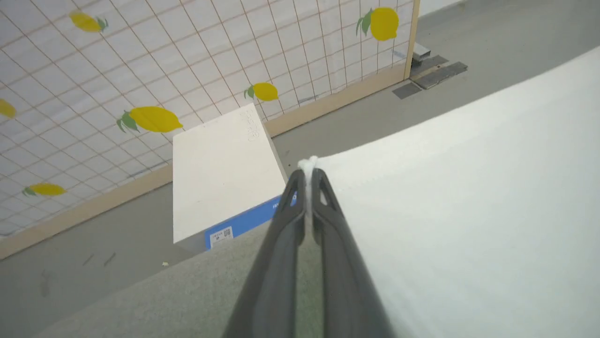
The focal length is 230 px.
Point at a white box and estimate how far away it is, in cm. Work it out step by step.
Location: (230, 179)
Edge pixels: (173, 200), (277, 156)
Size in the image = √((277 - 173)² + (200 - 156)²) = 113 px
Physical size ≈ 22.9 cm
Depth = focal length × physical size / size in the image = 230 × 22.9 / 113 = 46.6 cm
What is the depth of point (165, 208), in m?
0.641
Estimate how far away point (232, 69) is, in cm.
51.2
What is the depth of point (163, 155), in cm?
60.8
